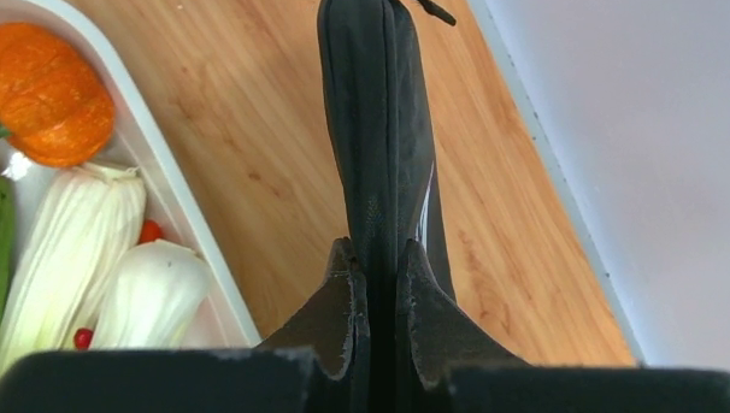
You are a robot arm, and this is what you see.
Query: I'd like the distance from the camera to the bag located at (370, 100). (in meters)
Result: Depth: 0.13 m.
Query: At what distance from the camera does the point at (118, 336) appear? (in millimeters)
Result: Estimated at 291 mm.
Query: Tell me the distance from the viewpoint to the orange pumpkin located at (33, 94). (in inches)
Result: It's 10 in away.
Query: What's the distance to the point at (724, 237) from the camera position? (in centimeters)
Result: Roughly 47 cm.
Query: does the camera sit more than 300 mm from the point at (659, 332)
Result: Yes
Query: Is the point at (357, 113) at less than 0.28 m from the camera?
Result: Yes
